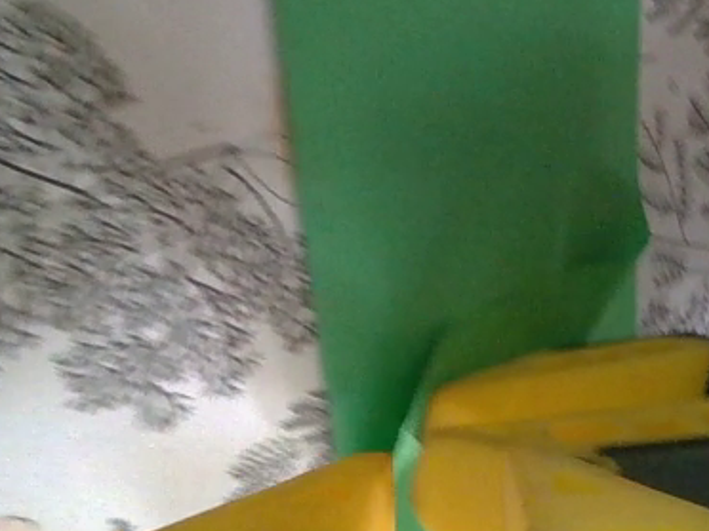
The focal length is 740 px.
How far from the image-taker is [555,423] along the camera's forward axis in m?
0.125

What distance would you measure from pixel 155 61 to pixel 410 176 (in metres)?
0.053

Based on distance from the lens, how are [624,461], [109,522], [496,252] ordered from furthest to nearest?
1. [496,252]
2. [109,522]
3. [624,461]

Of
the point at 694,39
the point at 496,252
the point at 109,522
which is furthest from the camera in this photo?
the point at 694,39

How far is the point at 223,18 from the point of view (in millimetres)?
116

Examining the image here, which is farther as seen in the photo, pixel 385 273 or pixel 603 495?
pixel 385 273

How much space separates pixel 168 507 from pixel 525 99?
10.5 cm

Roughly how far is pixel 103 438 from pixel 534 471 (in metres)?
0.072

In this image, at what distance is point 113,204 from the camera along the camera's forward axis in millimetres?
115

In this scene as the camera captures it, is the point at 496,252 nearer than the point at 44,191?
No

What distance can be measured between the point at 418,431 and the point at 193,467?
0.047 meters

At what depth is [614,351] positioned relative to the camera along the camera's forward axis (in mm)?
164

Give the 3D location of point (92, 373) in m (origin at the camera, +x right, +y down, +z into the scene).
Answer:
(-0.040, 0.016, 0.120)

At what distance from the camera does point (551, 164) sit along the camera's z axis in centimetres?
16.6

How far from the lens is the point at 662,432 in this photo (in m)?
0.113

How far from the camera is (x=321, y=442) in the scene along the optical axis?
148mm

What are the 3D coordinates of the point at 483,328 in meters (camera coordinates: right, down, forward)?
(0.029, 0.014, 0.166)

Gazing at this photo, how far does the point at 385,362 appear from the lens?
15.2 cm

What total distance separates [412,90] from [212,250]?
4.8 centimetres

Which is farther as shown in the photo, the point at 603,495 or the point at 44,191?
the point at 44,191

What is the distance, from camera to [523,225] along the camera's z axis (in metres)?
0.165

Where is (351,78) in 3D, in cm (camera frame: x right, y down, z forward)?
(0.0, -3.3, 13.1)
